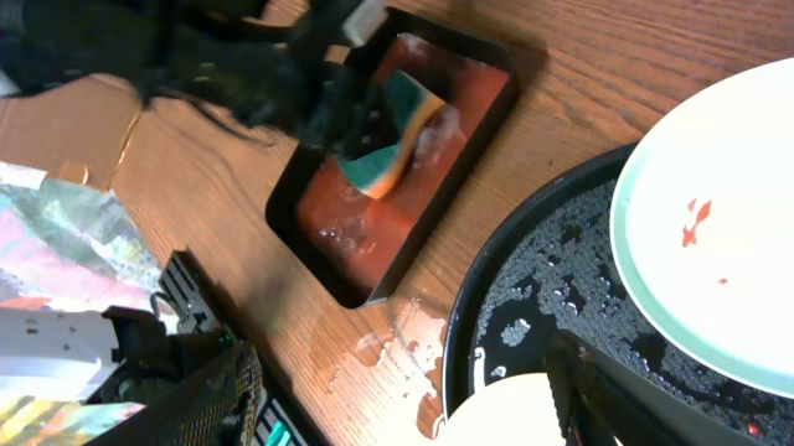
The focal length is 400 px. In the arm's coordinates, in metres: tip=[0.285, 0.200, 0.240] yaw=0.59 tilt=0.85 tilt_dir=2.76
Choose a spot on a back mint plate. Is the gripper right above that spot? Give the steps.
Back mint plate: pixel (718, 223)
Where the gripper would land: (578, 336)
Error right in the image ≈ 0.092 m
Error up in the image ≈ 0.069 m
Image right, in the arm's axes = (cos(yaw), sin(yaw)) = (cos(0.59), sin(0.59)) = (0.831, 0.556)
Image up, in the arm's axes = (-sin(yaw), cos(yaw)) = (-0.556, 0.831)
Move = error right × image right + error up × image up = 0.092 × (0.831, 0.556) + 0.069 × (-0.556, 0.831) = (0.038, 0.108) m
Target = tip + move = (0.285, 0.200) + (0.038, 0.108) = (0.323, 0.308) m
Length of the move = √(0.038² + 0.108²) = 0.114 m
Lined up (within 0.02 m)? 0.114 ≥ 0.02, so no
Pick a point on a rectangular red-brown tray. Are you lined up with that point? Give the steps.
Rectangular red-brown tray: pixel (478, 124)
Where the gripper would land: (578, 336)
Error right in the image ≈ -0.067 m
Error up in the image ≈ 0.188 m
Image right, in the arm's axes = (cos(yaw), sin(yaw)) = (cos(0.59), sin(0.59)) = (0.831, 0.556)
Image up, in the arm's axes = (-sin(yaw), cos(yaw)) = (-0.556, 0.831)
Move = error right × image right + error up × image up = -0.067 × (0.831, 0.556) + 0.188 × (-0.556, 0.831) = (-0.160, 0.119) m
Target = tip + move = (0.285, 0.200) + (-0.160, 0.119) = (0.125, 0.319) m
Length of the move = √((-0.160)² + 0.119²) = 0.199 m
Lined up (within 0.02 m)? 0.199 ≥ 0.02, so no
